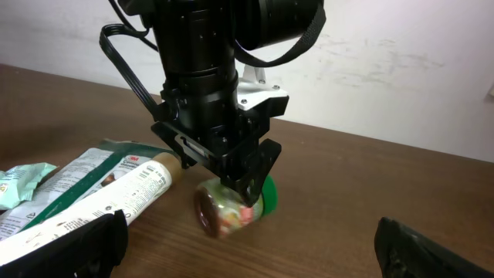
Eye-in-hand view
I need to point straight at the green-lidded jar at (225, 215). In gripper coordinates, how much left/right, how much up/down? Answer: The sideways and vertical offset from the gripper's axis to the green-lidded jar at (225, 215) is 2 cm to the left and 11 cm down.
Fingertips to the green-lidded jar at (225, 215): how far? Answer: From the end effector fingertips to the green-lidded jar at (225, 215) it is 18 cm.
